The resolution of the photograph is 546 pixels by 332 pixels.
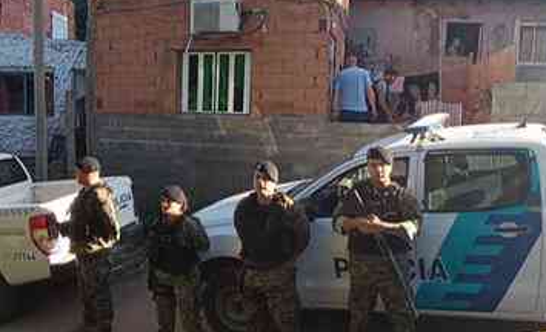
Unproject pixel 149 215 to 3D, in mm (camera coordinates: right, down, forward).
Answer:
(-1995, 810, 9997)

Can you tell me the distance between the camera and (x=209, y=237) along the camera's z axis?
209 inches

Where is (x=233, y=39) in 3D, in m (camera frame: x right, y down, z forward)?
(-0.62, -1.96, 9.63)

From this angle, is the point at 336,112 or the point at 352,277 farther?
the point at 336,112

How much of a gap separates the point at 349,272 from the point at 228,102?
5.69m

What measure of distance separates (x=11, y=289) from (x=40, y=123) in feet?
11.5

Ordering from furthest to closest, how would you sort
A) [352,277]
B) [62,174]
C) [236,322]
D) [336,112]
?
1. [62,174]
2. [336,112]
3. [236,322]
4. [352,277]

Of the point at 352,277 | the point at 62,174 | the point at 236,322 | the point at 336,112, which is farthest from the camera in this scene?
the point at 62,174

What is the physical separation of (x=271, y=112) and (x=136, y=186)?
269 centimetres

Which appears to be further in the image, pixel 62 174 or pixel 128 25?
pixel 62 174

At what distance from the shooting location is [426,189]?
4.81 meters

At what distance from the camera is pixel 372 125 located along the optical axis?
28.5 ft

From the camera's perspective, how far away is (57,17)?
19807mm

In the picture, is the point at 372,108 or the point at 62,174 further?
the point at 62,174

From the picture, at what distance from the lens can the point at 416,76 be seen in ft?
43.5

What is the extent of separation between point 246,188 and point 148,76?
2.50 metres

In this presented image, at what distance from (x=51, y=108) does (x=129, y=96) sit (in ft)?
17.3

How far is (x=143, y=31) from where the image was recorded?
398 inches

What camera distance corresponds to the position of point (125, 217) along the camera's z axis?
6.89 meters

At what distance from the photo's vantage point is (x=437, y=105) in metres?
9.84

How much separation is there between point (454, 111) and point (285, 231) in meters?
6.09

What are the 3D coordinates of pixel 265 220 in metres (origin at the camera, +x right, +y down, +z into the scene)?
(-0.06, 0.40, 4.56)

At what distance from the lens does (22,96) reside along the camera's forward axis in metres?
14.8
